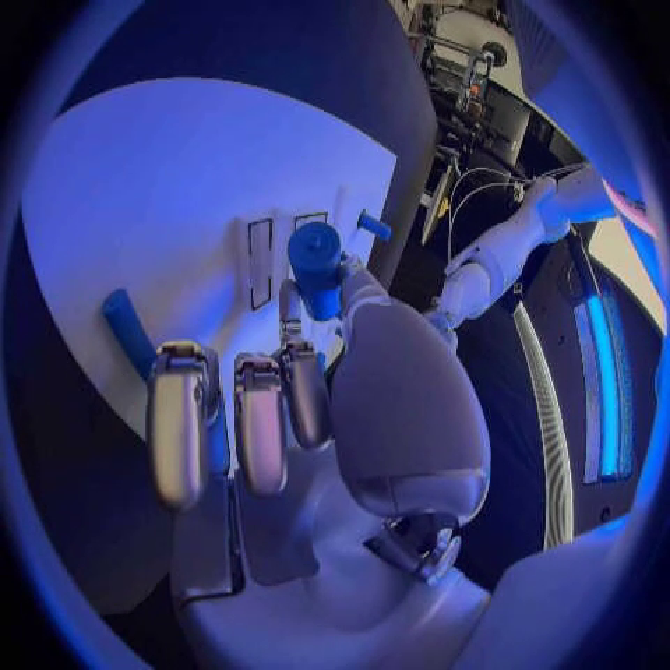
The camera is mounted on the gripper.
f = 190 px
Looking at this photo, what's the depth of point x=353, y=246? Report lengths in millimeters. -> The distance from the camera to point x=353, y=246 is 260 mm.
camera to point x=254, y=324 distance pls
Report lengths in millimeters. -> Looking through the camera, point x=254, y=324 is about 162 mm away.
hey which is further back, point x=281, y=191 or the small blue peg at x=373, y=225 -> Of point x=281, y=191 and the small blue peg at x=373, y=225, the more remote from the camera is the small blue peg at x=373, y=225.
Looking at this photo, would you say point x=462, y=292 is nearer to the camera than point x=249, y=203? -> no
